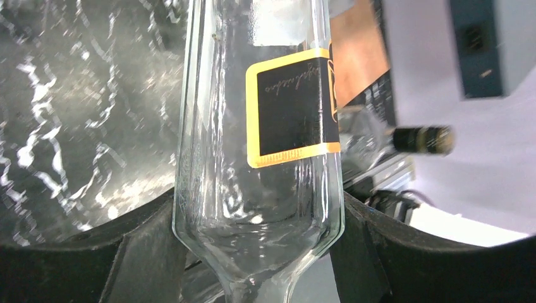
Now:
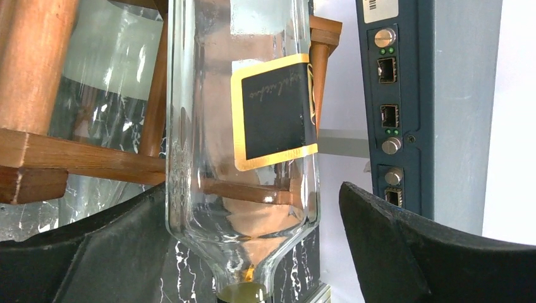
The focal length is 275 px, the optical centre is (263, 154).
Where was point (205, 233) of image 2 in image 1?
moved
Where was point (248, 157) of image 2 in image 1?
moved
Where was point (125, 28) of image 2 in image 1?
out of view
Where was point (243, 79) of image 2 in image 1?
moved
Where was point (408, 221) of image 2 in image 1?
on the gripper
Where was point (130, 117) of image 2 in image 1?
out of view
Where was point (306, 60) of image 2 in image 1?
moved
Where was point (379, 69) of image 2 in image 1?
out of view
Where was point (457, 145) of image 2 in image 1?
out of view
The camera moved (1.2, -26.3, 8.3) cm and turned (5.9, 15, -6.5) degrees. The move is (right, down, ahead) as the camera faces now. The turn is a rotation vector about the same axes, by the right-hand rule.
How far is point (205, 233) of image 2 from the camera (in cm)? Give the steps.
Match in image 1: it moved, so can't triangulate
Estimated depth ~ 10.5 cm
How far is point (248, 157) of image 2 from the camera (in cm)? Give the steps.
Match in image 1: it moved, so can't triangulate
Estimated depth ~ 10.8 cm
